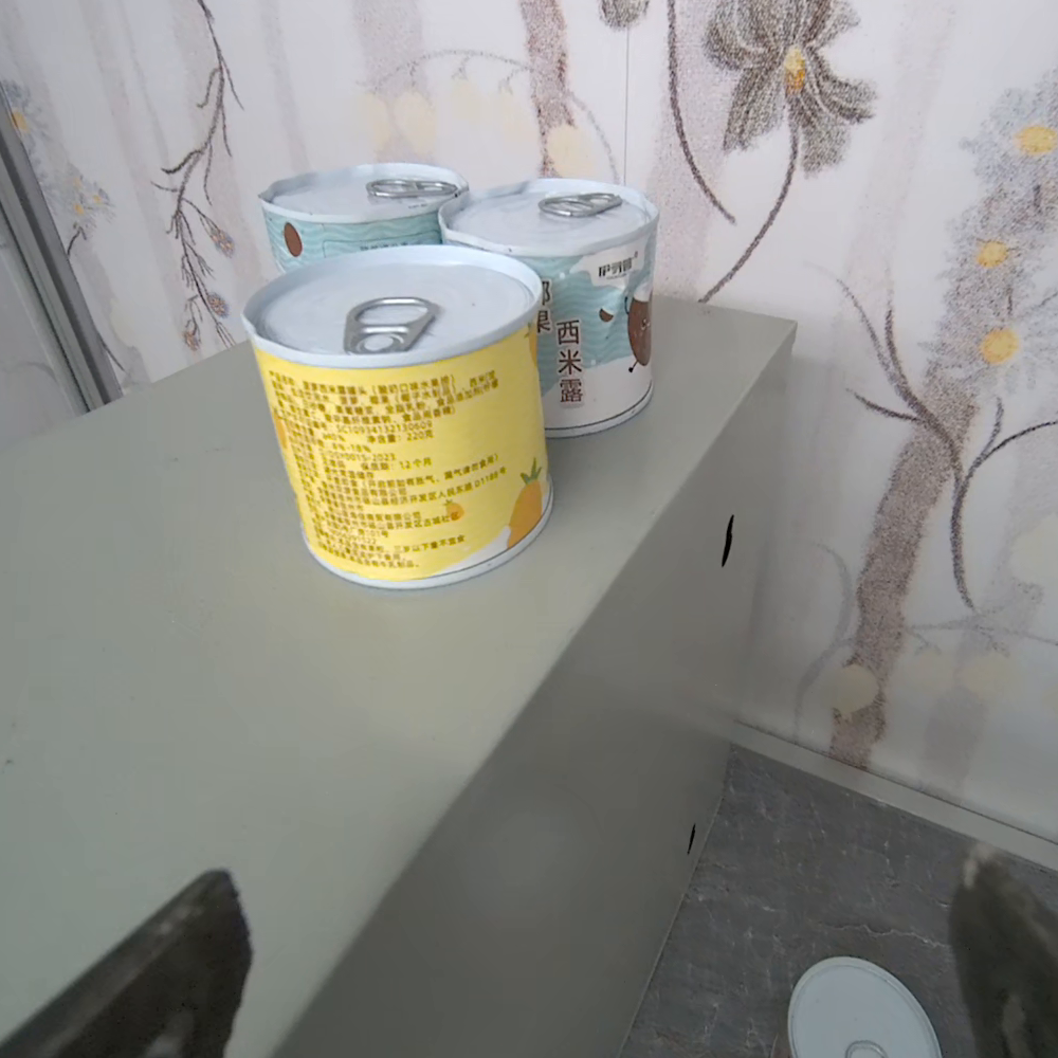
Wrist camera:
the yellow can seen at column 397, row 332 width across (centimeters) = 6.4
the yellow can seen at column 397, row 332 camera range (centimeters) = 17.2
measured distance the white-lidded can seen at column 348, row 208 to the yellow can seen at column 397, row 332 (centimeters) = 11.1
